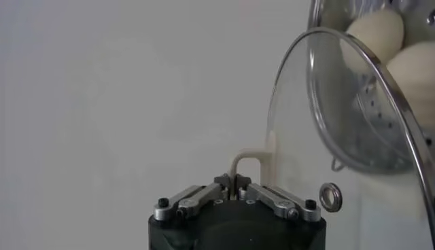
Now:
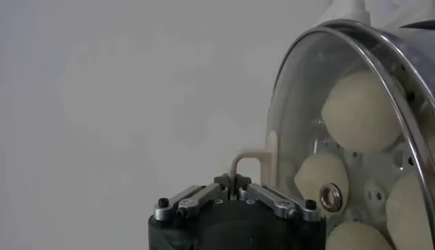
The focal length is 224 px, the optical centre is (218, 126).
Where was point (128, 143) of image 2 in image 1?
[158, 61]
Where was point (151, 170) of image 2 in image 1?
[181, 87]
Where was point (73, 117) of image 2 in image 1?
[103, 35]
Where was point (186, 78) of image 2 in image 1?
out of view
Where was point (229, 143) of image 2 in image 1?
[258, 61]
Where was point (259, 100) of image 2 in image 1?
[289, 18]
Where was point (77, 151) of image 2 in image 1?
[109, 68]
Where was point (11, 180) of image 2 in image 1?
[49, 97]
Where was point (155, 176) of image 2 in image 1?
[186, 93]
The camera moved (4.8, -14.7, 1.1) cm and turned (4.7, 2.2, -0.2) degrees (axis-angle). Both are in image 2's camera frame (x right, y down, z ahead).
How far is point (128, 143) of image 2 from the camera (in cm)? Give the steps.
Match in image 1: (158, 61)
Lens distortion: small
Without the rotation = (158, 61) rotated by (-4.7, -2.2, 0.2) degrees = (150, 80)
Disparity in y = 80 - 143 = -63 px
Pixels from centre = 80 - 126 = -46 px
Depth = (focal length × move down - pixels from centre × move ahead) / disparity = (224 × (-14.7) - (-46) × 1.1) / (-63) = (-3292.8 - (-50.6)) / (-63) = -3242.2 / (-63) = 51.5 cm
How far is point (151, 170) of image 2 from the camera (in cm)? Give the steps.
Match in image 1: (181, 87)
Lens distortion: small
Without the rotation = (181, 87) rotated by (-4.7, -2.2, 0.2) degrees = (173, 105)
Disparity in y = 105 - 170 = -65 px
Pixels from centre = 105 - 126 = -21 px
Depth = (focal length × move down - pixels from centre × move ahead) / disparity = (224 × (-14.7) - (-21) × 1.1) / (-65) = (-3292.8 - (-23.1)) / (-65) = -3269.7 / (-65) = 50.3 cm
